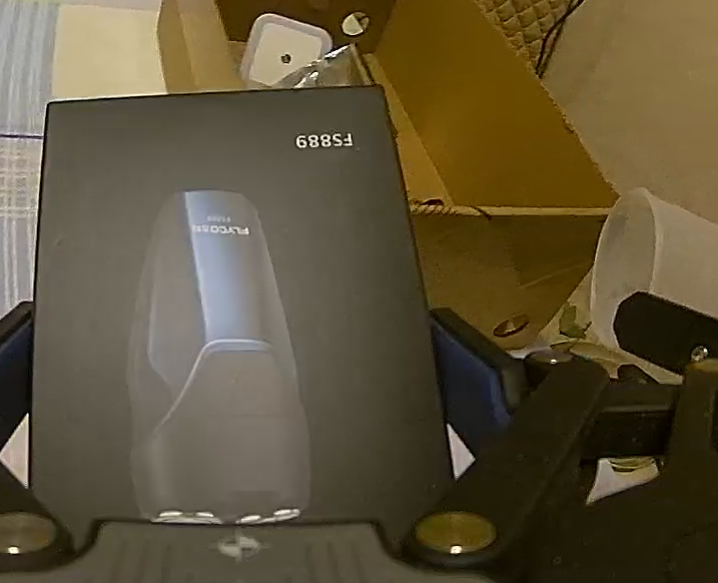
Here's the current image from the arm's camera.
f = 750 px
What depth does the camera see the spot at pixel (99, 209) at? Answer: 14.2 centimetres or so.
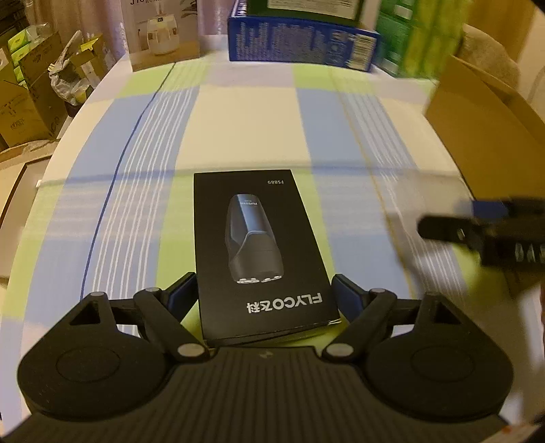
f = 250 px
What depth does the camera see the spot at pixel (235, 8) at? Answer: 37.0 centimetres or so.
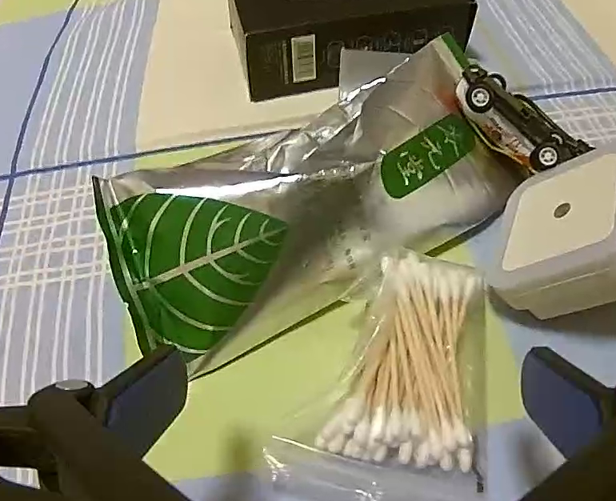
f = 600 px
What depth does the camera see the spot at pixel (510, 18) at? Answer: 36.6 centimetres or so.
